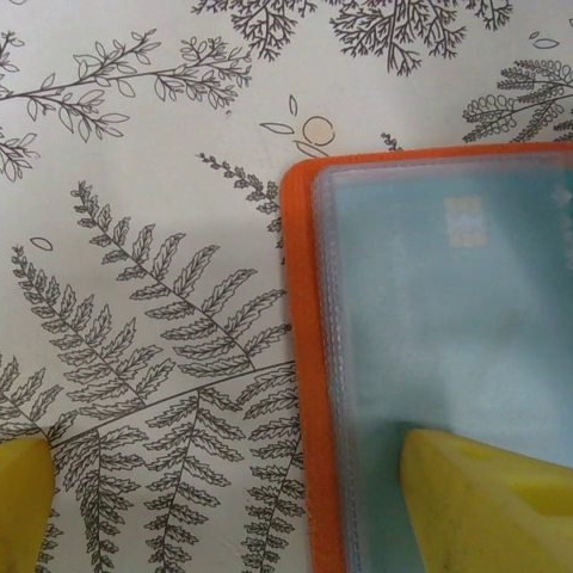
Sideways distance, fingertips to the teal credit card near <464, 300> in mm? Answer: 50 mm right
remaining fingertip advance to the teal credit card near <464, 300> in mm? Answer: about 16 mm
